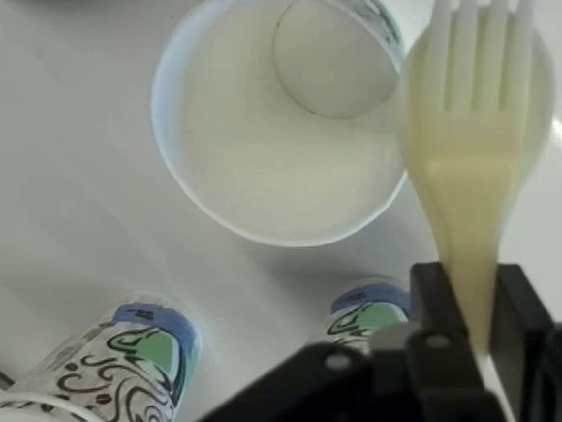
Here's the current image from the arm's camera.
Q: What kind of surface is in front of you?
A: It is a plain, smooth, pale white or light grey surface.
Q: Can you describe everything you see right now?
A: My dark gripper is holding a pale fork, with a rounded pale shape directly behind its tines. Near the top is a wide, round white container with a smaller round item inside it. Below are patterned items with blue and green on them, all against a pale surface.
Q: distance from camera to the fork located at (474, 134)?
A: About 0.176 metres
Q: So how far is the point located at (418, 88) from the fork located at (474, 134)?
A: About 0.019 metres
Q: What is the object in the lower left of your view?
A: It looks like a paper cup with a dark swirling pattern, a green patch and a blue band.
